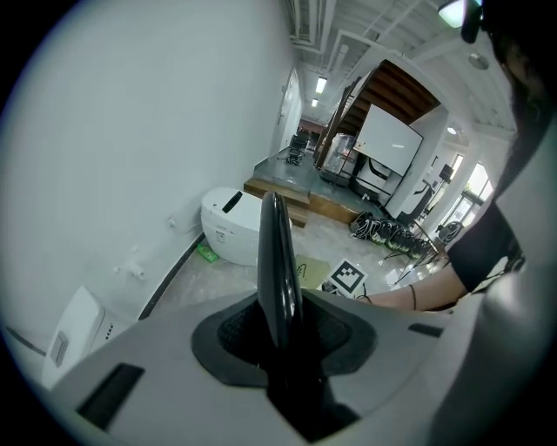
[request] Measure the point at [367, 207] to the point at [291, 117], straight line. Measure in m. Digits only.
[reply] 3.84
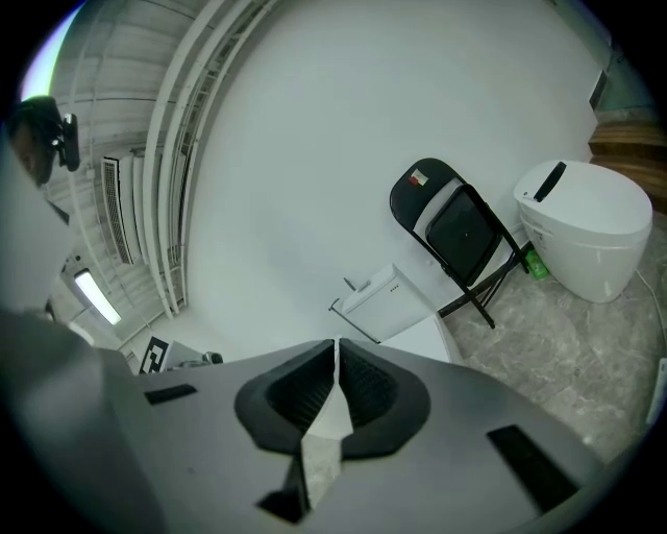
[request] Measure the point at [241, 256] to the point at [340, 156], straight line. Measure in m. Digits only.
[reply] 1.26
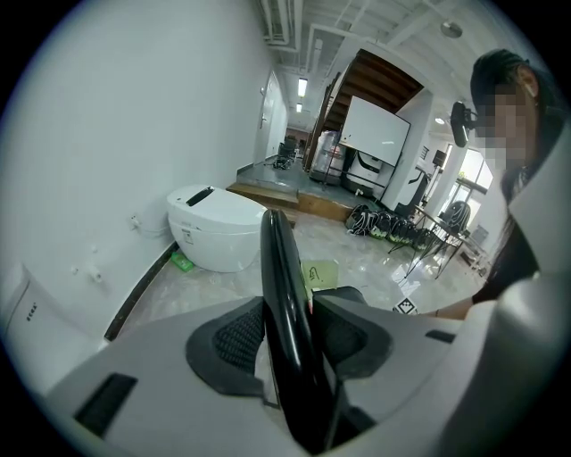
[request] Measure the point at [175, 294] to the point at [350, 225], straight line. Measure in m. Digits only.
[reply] 2.11
